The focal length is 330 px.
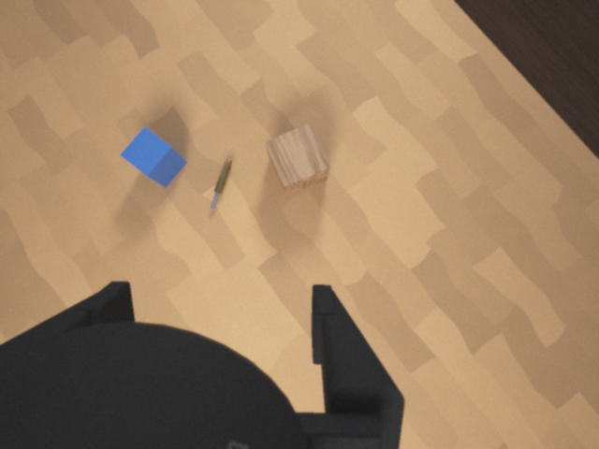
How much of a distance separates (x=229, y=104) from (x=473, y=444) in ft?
1.310

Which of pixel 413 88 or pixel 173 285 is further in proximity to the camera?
pixel 413 88

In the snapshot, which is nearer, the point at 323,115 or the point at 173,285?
the point at 173,285

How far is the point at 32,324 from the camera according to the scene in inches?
12.25

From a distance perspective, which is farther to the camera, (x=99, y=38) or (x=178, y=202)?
(x=99, y=38)

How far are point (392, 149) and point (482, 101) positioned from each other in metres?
0.109

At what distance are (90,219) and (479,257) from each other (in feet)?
1.261

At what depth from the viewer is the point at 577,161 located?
13.07 inches

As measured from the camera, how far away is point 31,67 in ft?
1.140

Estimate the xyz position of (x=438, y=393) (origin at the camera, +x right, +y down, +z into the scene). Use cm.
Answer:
(12.8, 15.5, 30.2)

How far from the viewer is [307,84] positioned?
0.344 m

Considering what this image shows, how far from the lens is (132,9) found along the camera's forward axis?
0.357m

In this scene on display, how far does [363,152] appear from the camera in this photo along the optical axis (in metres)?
0.334

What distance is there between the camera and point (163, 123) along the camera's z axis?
0.339 metres

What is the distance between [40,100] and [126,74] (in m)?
0.093

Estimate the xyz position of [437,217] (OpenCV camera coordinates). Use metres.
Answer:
(0.137, -0.007, 0.324)

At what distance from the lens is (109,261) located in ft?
1.047

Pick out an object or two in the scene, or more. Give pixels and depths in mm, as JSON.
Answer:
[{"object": "plug", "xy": [222, 181], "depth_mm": 321}, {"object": "block", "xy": [153, 157], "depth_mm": 291}]
